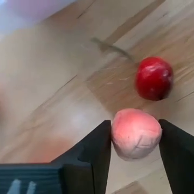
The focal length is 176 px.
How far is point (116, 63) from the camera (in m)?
0.107
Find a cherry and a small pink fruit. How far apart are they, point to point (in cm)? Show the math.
Cherry: at (154, 79), depth: about 8.8 cm
Small pink fruit: at (136, 133), depth: about 8.7 cm
Offset in the image plane: about 2.9 cm
Depth offset = 8.8 - 8.7 = 0.1 cm
Total distance = sqrt(offset in the image plane^2 + depth offset^2) = sqrt(2.9^2 + 0.1^2) = 2.9 cm
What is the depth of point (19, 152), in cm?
13.7
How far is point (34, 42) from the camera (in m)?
0.108
